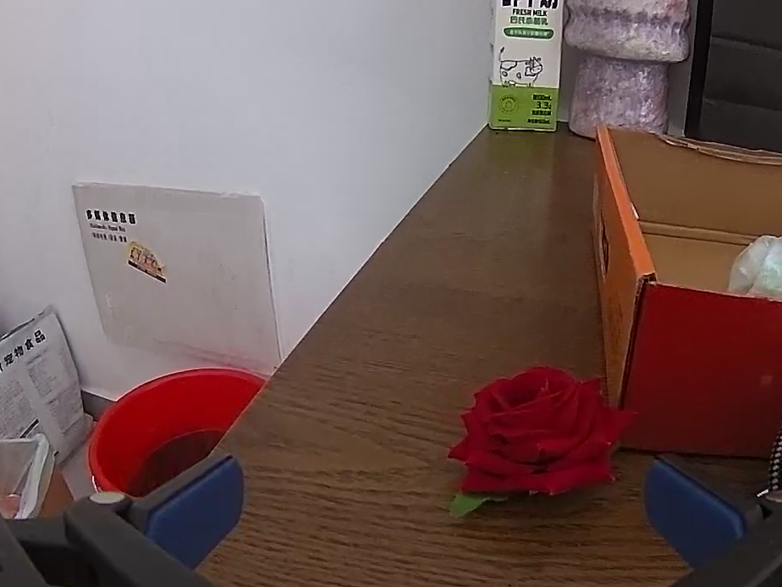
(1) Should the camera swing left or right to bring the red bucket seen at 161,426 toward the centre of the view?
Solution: left
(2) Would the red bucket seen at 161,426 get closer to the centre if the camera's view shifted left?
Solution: yes
